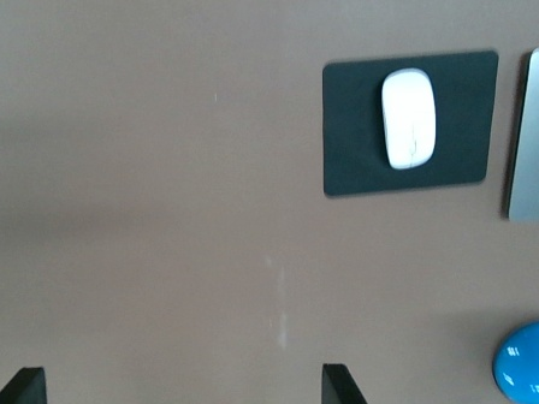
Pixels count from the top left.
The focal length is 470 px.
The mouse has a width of 5.8 cm.
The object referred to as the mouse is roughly 11.5 cm long.
